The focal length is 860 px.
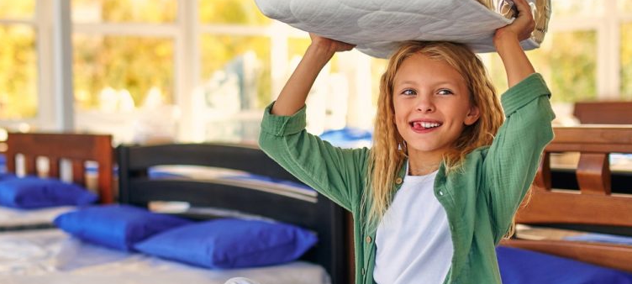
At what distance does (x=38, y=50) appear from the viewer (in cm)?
714

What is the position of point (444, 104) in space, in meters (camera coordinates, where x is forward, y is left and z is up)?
(1.46, -0.22, 0.06)

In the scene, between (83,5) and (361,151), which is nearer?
(361,151)

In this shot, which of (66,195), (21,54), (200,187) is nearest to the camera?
(200,187)

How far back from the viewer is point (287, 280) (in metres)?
2.50

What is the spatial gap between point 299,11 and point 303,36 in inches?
269

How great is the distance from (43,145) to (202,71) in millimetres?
3380

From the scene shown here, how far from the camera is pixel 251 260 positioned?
2.57 m

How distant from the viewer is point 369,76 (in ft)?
26.9

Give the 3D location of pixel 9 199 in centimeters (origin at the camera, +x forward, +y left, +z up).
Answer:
(412, 146, -27)

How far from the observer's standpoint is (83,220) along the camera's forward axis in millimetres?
3133

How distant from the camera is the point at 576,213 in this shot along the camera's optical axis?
2241 mm

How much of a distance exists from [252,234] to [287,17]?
1.32 m

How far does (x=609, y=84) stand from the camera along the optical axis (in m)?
6.96

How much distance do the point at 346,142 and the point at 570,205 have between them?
3.35 meters

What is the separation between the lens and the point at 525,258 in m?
2.09

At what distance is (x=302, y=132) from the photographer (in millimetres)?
1630

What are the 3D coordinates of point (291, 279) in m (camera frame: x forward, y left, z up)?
(2.51, 0.07, -0.40)

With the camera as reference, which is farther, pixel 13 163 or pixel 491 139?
pixel 13 163

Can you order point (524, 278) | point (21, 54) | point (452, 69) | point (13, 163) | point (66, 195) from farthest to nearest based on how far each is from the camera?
point (21, 54), point (13, 163), point (66, 195), point (524, 278), point (452, 69)

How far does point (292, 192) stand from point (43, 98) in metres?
4.92

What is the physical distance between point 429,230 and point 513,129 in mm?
244

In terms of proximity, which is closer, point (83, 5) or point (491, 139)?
point (491, 139)
